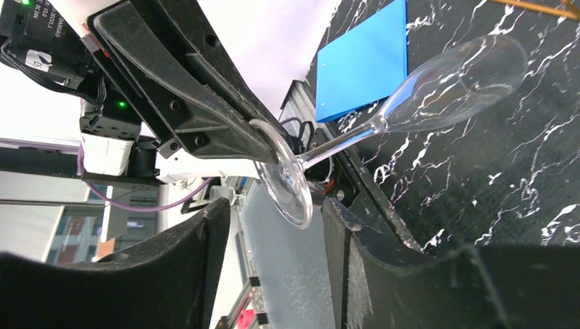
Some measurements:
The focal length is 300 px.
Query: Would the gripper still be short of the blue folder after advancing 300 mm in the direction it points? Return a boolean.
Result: True
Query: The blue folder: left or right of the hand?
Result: right
